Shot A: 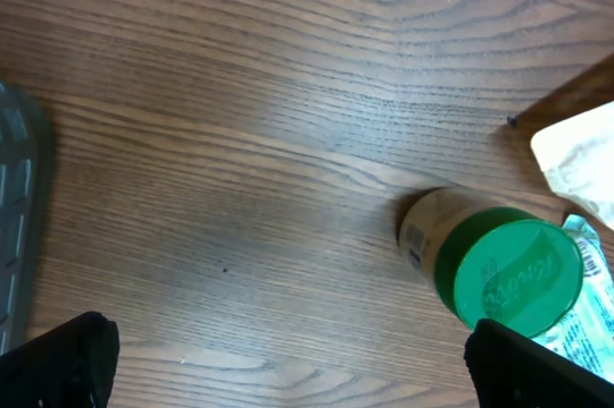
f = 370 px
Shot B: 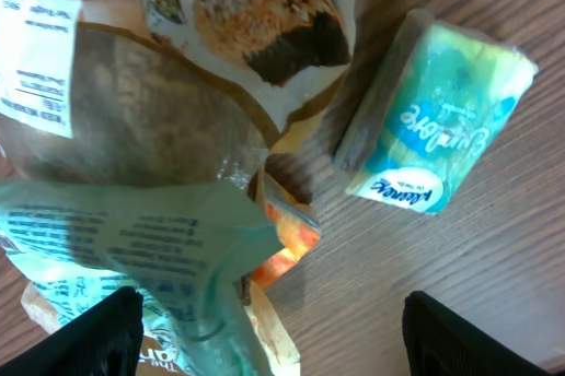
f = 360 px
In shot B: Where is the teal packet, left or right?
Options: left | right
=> right
